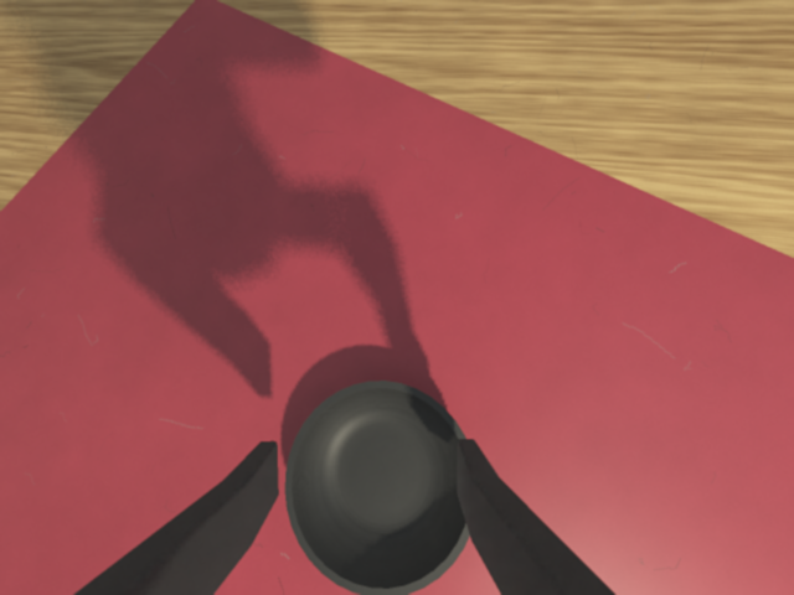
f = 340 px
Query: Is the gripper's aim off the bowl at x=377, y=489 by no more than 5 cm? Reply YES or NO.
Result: YES.
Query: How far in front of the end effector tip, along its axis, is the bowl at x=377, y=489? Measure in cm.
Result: Roughly 2.6 cm.
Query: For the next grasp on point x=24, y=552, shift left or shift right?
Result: Left.
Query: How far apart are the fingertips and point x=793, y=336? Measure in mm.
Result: Roughly 192 mm.
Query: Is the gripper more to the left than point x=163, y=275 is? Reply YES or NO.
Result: NO.
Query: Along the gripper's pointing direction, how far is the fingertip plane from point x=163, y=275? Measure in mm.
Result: Roughly 78 mm.
